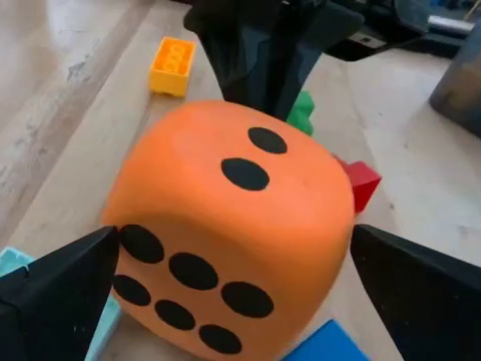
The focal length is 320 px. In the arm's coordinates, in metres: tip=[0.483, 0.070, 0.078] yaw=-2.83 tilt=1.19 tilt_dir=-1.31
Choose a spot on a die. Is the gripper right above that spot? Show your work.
Die: pixel (231, 231)
Spot straight below the gripper: (234, 236)
Error right in the image ≈ -0.005 m
Error up in the image ≈ -0.013 m
Image right, in the arm's axes = (cos(yaw), sin(yaw)) = (cos(-2.83), sin(-2.83)) = (-0.952, -0.307)
Image up, in the arm's axes = (-sin(yaw), cos(yaw)) = (0.307, -0.952)
Move = error right * image right + error up * image up = -0.005 * (-0.952, -0.307) + (-0.013) * (0.307, -0.952) = (0.001, 0.014) m
Goal = tip + move = (0.483, 0.070) + (0.001, 0.014) = (0.484, 0.084) m
Distance to move = sqrt(0.001^2 + 0.014^2) = 0.014 m
Lined up (within 0.02 m)? 0.014 < 0.02, so yes
